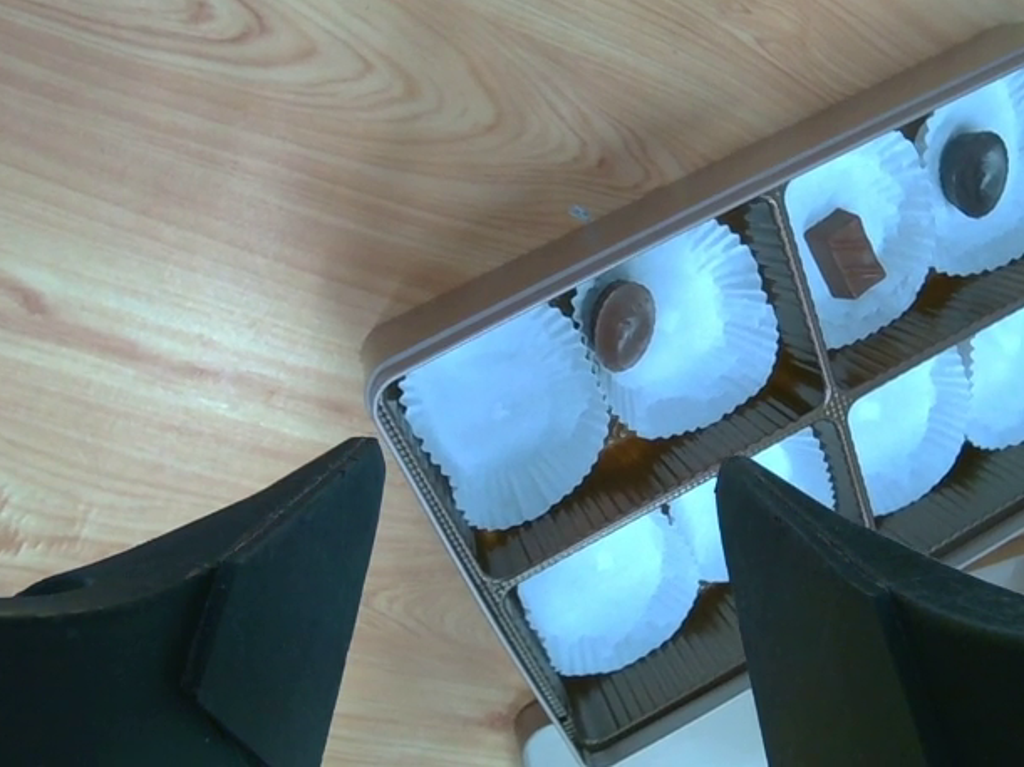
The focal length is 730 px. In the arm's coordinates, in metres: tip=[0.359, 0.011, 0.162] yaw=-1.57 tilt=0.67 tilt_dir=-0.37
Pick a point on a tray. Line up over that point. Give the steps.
Tray: at (1009, 486)
Where the gripper would land: (449, 326)
Offset right in the picture: about 0.257 m
Offset up in the picture: about -0.079 m
Picture right, in the arm's axes = (cos(yaw), sin(yaw)) = (cos(-1.57), sin(-1.57)) = (0.001, -1.000)
Picture up, in the arm's axes = (-sin(yaw), cos(yaw)) = (1.000, 0.001)
Move = offset right * picture right + offset up * picture up = 0.257 * (0.001, -1.000) + (-0.079) * (1.000, 0.001) = (-0.079, -0.257) m
Target = tip + move = (0.359, 0.011) + (-0.079, -0.257) = (0.280, -0.246) m
Distance to move = sqrt((-0.079)^2 + (-0.257)^2) = 0.269 m
Lined up before moving (within 0.02 m)? 0.269 >= 0.02, so no
